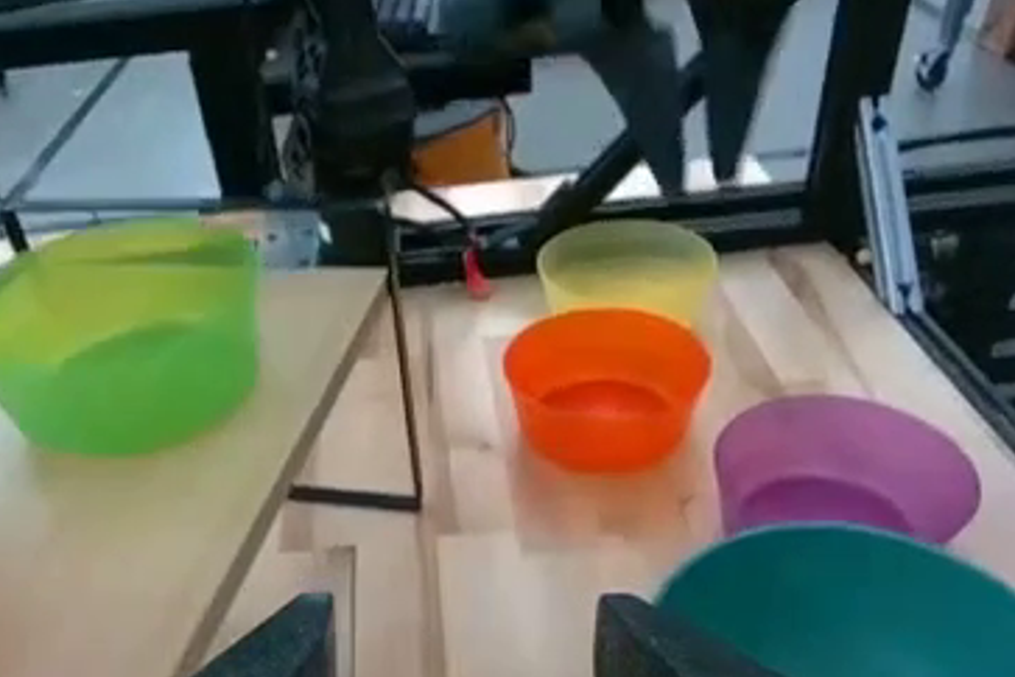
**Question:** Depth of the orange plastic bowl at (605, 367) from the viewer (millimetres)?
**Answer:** 576 millimetres from the camera.

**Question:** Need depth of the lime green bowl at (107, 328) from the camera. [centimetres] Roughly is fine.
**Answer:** Roughly 39 centimetres.

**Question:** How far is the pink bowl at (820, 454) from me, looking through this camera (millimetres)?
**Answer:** The pink bowl at (820, 454) sits about 482 millimetres away.

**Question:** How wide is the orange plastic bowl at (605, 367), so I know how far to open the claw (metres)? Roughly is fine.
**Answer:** I'd say 0.11 metres.

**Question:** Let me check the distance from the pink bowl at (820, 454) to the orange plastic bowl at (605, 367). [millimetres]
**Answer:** Roughly 144 millimetres in a straight line.

